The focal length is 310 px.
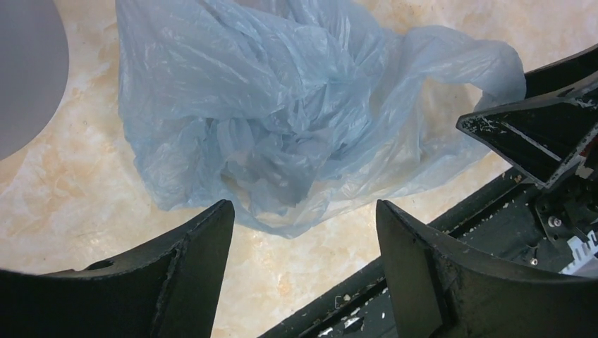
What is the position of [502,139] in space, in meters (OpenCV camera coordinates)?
(0.152, -0.023, 0.231)

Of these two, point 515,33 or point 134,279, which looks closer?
point 134,279

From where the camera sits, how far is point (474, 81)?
0.243 metres

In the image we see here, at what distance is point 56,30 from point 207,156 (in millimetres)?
157

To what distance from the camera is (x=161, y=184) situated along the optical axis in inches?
9.36

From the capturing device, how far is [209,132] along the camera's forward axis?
24.2cm

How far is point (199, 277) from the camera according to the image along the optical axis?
104mm

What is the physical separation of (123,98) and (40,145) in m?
0.089

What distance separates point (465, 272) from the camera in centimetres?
7.2

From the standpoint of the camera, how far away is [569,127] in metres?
0.195

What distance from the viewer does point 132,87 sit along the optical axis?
0.214 metres

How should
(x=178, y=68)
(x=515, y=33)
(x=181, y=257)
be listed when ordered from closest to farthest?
(x=181, y=257) → (x=178, y=68) → (x=515, y=33)

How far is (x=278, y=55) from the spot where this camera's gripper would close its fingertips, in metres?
0.126

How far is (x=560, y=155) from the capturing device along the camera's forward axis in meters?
0.205

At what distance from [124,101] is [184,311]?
183 millimetres

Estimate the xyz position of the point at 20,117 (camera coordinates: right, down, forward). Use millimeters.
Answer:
(-223, -41, 237)

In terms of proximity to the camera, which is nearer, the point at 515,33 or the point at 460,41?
the point at 460,41

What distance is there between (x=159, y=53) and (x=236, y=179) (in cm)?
10.8

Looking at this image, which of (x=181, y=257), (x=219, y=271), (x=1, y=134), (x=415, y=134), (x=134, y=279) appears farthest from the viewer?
(x=415, y=134)

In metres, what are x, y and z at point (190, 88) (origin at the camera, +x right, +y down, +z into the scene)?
(-0.080, -0.057, 0.213)

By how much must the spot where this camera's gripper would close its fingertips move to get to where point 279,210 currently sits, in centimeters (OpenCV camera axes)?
(-2.1, 1.7, 11.8)

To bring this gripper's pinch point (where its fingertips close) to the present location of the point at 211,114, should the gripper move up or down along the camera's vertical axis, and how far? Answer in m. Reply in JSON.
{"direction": "up", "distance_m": 0.059}

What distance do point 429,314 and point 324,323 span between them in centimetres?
25.0

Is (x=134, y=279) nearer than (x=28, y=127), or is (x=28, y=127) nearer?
(x=134, y=279)

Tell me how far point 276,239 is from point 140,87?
171mm

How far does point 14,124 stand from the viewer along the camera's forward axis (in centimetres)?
23.7

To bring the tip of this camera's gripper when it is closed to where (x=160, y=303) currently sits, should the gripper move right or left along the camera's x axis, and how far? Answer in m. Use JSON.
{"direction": "left", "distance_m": 0.036}
